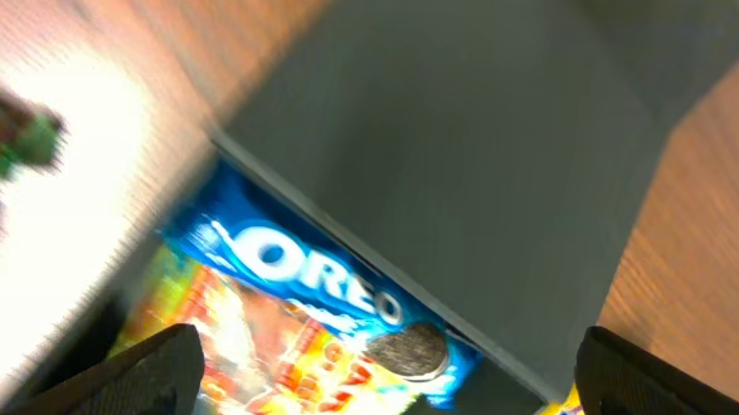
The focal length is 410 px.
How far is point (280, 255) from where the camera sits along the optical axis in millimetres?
184

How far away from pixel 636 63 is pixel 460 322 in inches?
7.34

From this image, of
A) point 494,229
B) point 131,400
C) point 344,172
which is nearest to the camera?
point 131,400

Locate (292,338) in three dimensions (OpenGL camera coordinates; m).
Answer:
(-0.042, -0.072, -0.226)

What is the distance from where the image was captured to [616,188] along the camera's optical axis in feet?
0.722

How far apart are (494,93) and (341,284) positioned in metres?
0.113

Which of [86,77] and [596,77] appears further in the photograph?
[596,77]

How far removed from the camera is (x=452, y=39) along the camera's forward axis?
0.569 ft

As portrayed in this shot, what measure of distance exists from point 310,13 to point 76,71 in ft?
0.362

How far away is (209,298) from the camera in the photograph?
20.9cm

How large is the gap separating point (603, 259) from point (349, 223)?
0.486 ft

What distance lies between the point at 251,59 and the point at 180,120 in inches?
1.80

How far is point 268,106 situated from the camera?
137 millimetres

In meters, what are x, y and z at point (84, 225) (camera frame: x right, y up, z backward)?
(-0.145, -0.009, -0.213)

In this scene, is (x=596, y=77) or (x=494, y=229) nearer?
(x=494, y=229)

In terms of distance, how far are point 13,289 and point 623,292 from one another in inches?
14.76

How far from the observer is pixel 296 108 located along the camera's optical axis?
0.142 meters

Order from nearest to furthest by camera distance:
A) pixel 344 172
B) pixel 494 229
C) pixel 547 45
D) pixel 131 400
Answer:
1. pixel 131 400
2. pixel 344 172
3. pixel 494 229
4. pixel 547 45

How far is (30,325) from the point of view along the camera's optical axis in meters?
0.226

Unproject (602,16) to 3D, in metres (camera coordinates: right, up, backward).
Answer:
(0.129, 0.106, -0.218)

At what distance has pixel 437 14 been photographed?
0.170m

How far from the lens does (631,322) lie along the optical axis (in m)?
0.297
